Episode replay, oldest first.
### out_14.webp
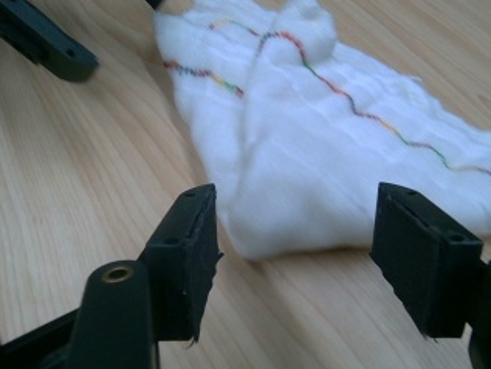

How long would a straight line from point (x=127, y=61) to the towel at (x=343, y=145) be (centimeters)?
14.8
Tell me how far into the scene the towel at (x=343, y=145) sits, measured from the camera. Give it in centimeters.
15.8
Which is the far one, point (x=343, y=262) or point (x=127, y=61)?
point (x=127, y=61)
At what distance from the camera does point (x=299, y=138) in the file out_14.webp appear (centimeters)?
15.5
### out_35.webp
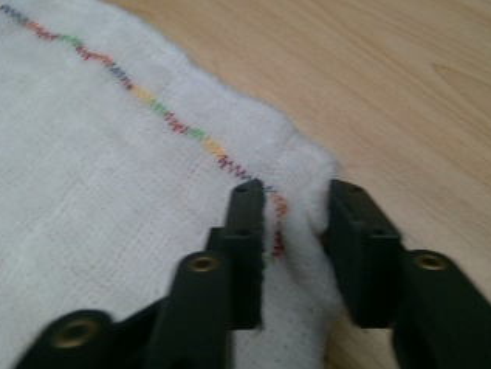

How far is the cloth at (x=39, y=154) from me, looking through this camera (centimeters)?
11.7
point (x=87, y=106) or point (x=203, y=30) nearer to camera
point (x=87, y=106)
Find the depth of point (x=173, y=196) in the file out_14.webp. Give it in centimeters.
16.9
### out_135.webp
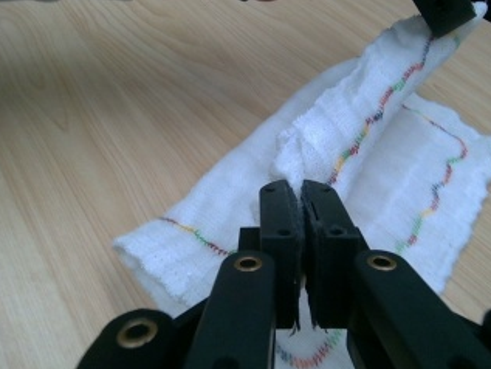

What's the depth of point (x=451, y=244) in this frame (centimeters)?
20.3
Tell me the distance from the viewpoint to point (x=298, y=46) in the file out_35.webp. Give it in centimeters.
14.9
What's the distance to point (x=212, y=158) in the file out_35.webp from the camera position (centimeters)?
10.8
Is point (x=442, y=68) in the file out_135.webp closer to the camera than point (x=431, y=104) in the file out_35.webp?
nope
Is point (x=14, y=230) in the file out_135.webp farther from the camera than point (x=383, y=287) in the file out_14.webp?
yep
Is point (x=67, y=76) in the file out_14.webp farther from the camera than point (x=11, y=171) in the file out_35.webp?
yep
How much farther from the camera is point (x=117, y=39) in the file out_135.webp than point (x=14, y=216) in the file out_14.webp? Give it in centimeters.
13.6
